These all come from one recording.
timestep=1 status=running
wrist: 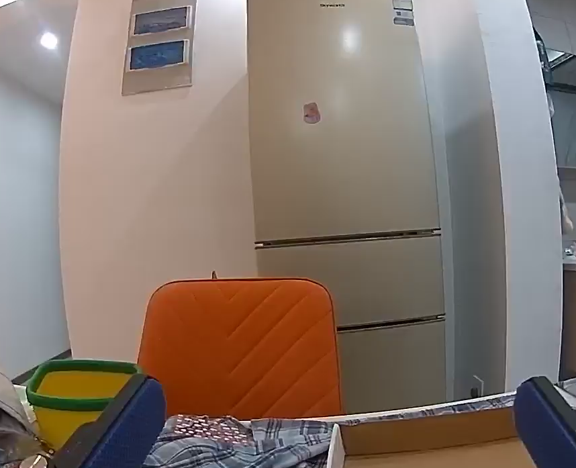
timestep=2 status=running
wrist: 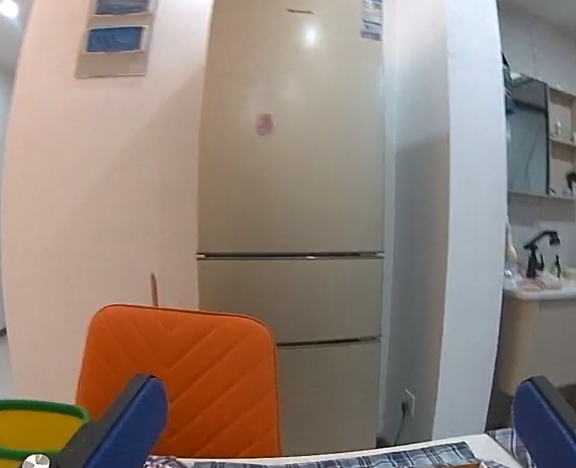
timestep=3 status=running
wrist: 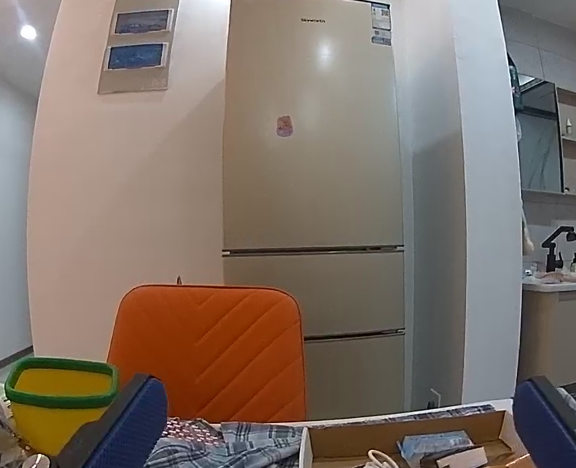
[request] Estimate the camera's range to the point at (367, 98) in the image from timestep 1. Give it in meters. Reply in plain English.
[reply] The range from the camera to the point at (367, 98) in the image from timestep 1 is 1.11m.
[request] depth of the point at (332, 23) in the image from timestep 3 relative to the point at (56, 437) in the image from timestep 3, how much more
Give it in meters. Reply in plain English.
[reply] From the viewpoint, the point at (332, 23) in the image from timestep 3 is farther than the point at (56, 437) in the image from timestep 3 by approximately 0.82m.
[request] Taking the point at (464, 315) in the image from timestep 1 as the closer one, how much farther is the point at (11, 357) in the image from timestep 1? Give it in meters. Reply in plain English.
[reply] The front-to-back separation from the point at (464, 315) in the image from timestep 1 back to the point at (11, 357) in the image from timestep 1 is 1.02m.
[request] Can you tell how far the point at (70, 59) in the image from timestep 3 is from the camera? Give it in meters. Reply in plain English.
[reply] Relative to the camera, the point at (70, 59) in the image from timestep 3 sits at a depth of 1.58m.
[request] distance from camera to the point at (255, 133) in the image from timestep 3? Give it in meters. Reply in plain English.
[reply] The range from the camera to the point at (255, 133) in the image from timestep 3 is 1.13m.
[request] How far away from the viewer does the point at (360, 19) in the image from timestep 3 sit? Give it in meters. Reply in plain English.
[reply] Relative to the camera, the point at (360, 19) in the image from timestep 3 sits at a depth of 1.18m.
